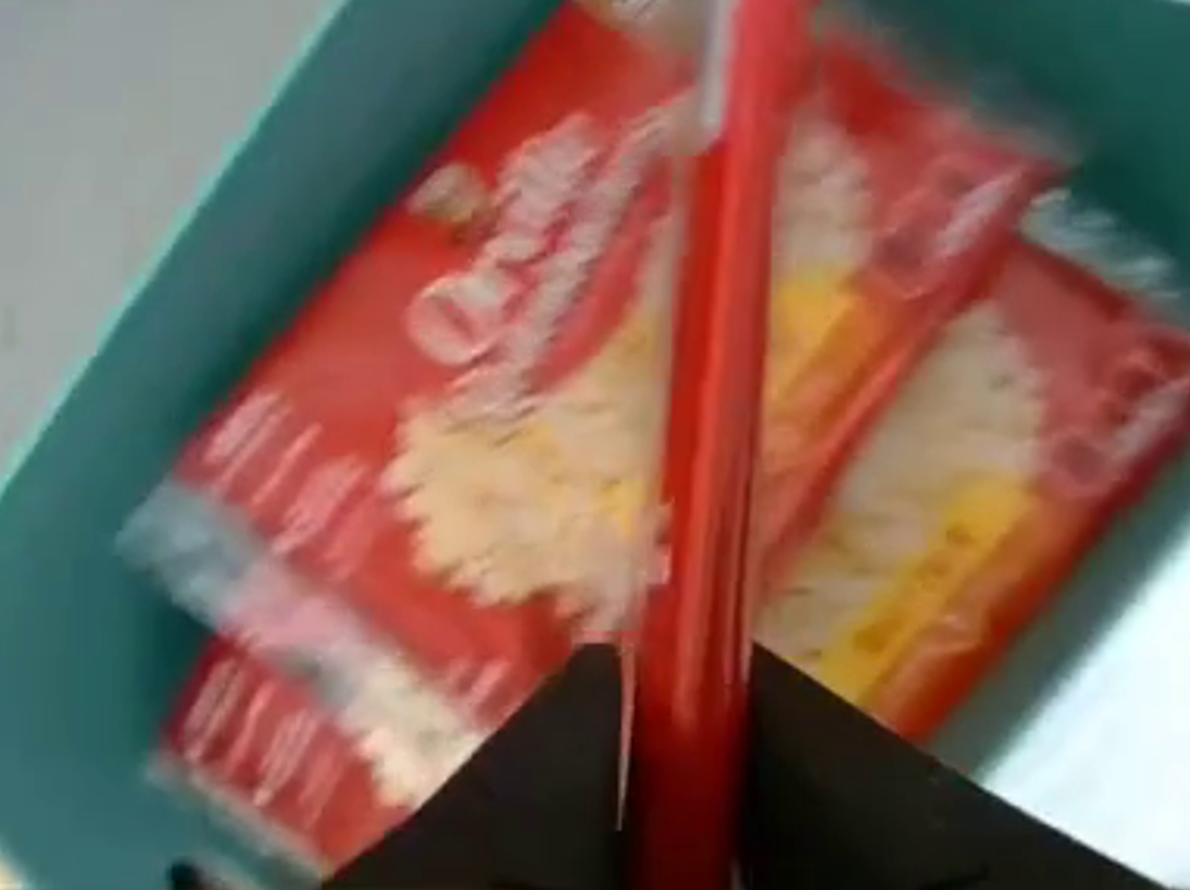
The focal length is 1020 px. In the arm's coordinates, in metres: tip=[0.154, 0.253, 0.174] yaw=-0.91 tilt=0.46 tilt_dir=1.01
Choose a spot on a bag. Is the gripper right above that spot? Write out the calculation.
Bag: pixel (688, 707)
Where the gripper would land: (673, 705)
Error right in the picture ≈ 0.003 m
Error up in the picture ≈ 0.002 m
Picture right, in the arm's axes = (cos(yaw), sin(yaw)) = (cos(-0.91), sin(-0.91)) = (0.614, -0.790)
Picture up, in the arm's axes = (-sin(yaw), cos(yaw)) = (0.790, 0.614)
Move = error right · picture right + error up · picture up = 0.003 · (0.614, -0.790) + 0.002 · (0.790, 0.614) = (0.003, -0.001) m
Goal = tip + move = (0.154, 0.253) + (0.003, -0.001) = (0.157, 0.252) m
Length of the move = √(0.003² + (-0.001)²) = 0.003 m
Lined up (within 0.02 m)? 0.003 < 0.02, so yes
